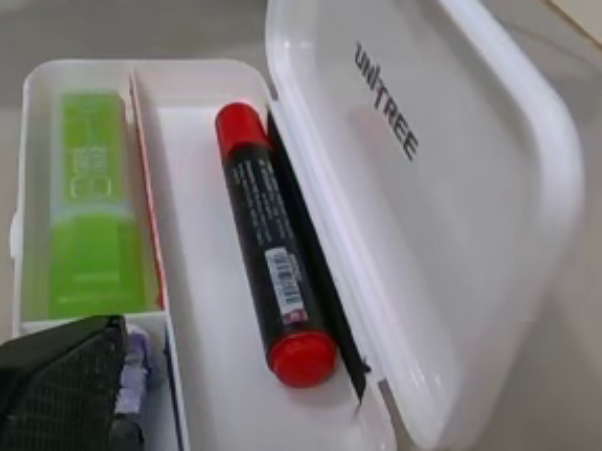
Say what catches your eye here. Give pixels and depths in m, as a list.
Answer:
- white pencil case [425,143]: 0.189 m
- red marker [268,243]: 0.229 m

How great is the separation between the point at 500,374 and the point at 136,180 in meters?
0.138

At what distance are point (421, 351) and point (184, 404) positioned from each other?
60mm

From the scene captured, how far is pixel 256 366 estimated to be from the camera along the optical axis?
0.215 metres

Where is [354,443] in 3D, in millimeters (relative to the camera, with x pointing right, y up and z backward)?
(13, -52, -194)

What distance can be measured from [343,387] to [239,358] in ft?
0.096

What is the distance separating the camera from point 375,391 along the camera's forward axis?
0.650ft

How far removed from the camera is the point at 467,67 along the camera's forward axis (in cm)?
15.9

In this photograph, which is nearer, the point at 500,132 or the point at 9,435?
the point at 9,435

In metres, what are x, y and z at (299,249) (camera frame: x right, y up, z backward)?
(0.000, -0.007, -0.228)

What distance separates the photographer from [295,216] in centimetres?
24.2

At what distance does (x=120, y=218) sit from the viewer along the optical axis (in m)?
0.236

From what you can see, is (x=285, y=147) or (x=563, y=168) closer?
(x=563, y=168)

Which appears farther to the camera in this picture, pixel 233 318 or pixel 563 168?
pixel 233 318

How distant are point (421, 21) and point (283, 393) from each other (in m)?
0.095

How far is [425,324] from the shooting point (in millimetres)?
188

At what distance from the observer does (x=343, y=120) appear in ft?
0.825

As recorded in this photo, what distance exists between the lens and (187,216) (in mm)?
262
